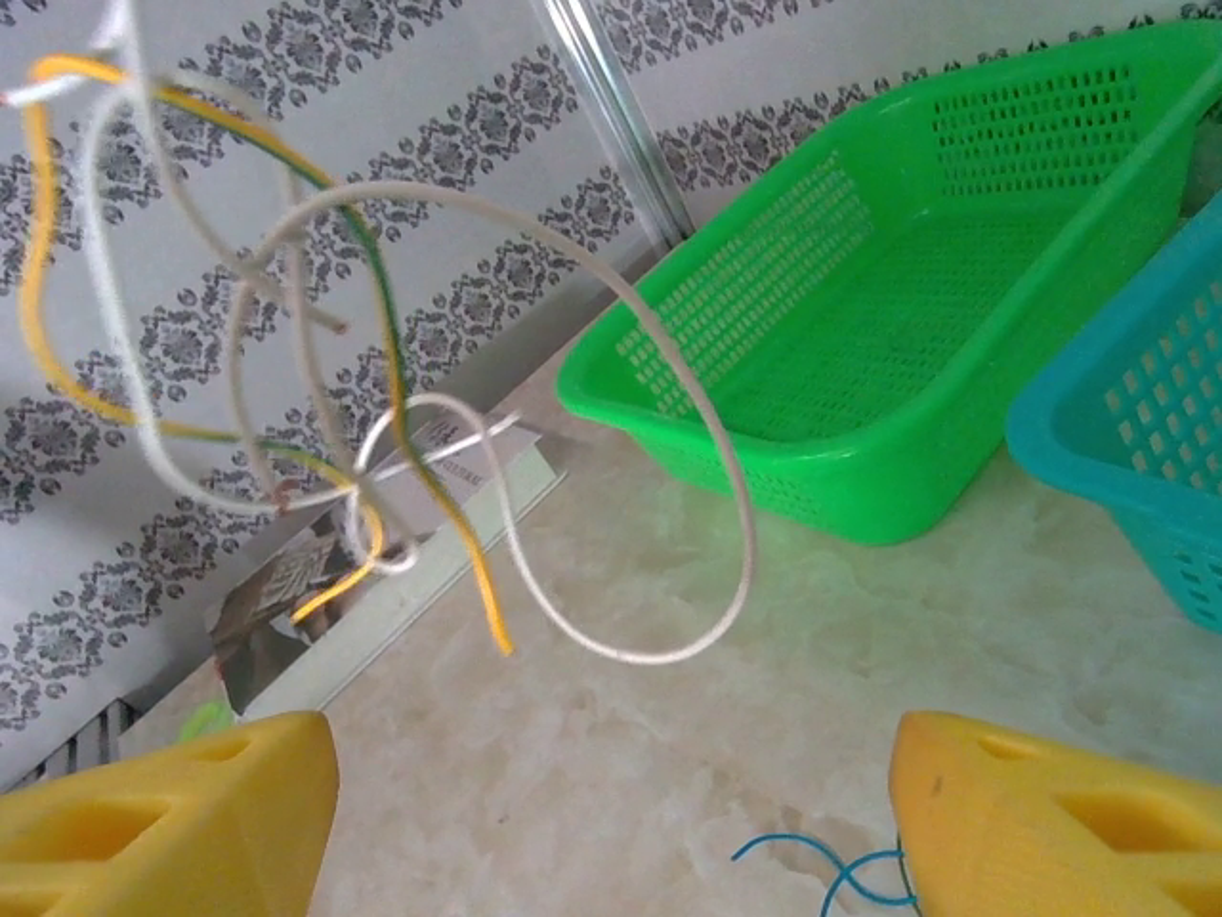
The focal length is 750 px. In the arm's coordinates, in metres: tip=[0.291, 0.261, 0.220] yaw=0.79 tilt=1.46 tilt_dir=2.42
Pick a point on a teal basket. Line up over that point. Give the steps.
Teal basket: at (1117, 425)
Where the gripper would land: below the image
Error right in the image: about 0.132 m
Error up in the image: about 0.163 m
Image right, in the arm's axes = (cos(yaw), sin(yaw)) = (cos(0.79), sin(0.79)) = (0.704, 0.710)
Image up, in the arm's axes = (-sin(yaw), cos(yaw)) = (-0.710, 0.704)
Move = error right * image right + error up * image up = 0.132 * (0.704, 0.710) + 0.163 * (-0.710, 0.704) = (-0.023, 0.208) m
Target = tip + move = (0.291, 0.261) + (-0.023, 0.208) = (0.268, 0.469) m
Distance to move = sqrt((-0.023)^2 + 0.208^2) = 0.209 m
Lined up before the move (within 0.02 m)? 0.209 >= 0.02, so no
